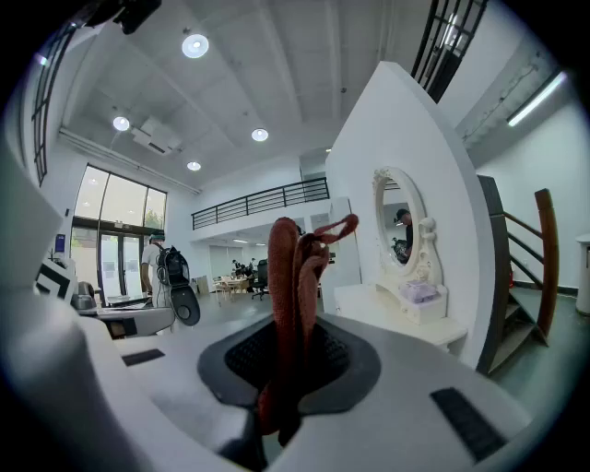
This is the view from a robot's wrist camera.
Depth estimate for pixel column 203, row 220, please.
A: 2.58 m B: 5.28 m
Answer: B
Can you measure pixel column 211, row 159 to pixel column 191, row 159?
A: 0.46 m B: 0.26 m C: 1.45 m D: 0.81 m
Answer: D
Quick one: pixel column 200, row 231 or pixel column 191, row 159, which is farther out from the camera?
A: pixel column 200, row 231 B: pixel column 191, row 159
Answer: A
